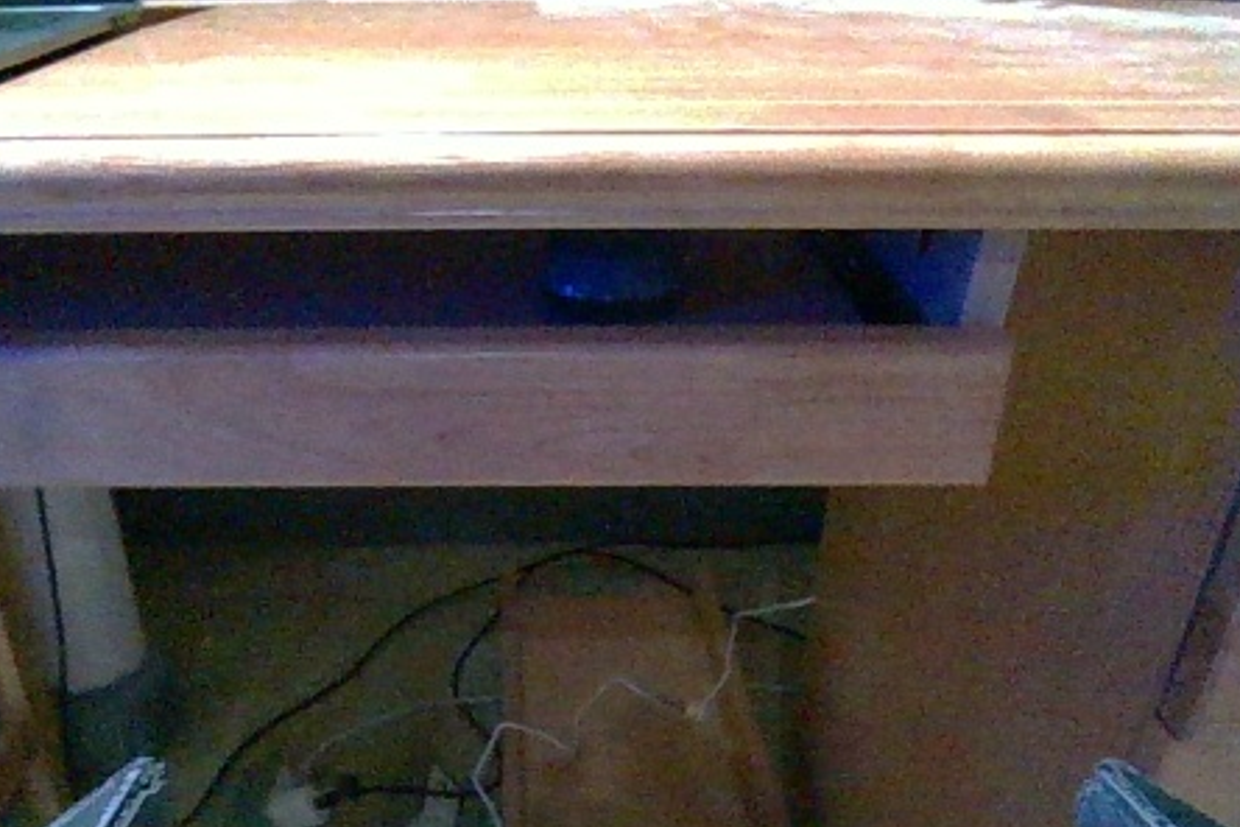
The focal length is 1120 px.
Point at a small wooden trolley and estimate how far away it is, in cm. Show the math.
Position in the image: (638, 769)
Edge pixels: (500, 747), (765, 739)
Span in the image = sqrt((765 - 500)**2 + (747 - 739)**2) = 265 px
Real span ~ 25.5 cm
Depth = focal length * real span / span in the image = 1120 * 25.5 / 265 = 107.8 cm
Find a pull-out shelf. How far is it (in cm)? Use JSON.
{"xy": [330, 403], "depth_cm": 34.8}
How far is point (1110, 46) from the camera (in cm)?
45.3
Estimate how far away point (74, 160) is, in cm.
31.1
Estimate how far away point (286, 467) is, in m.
0.358
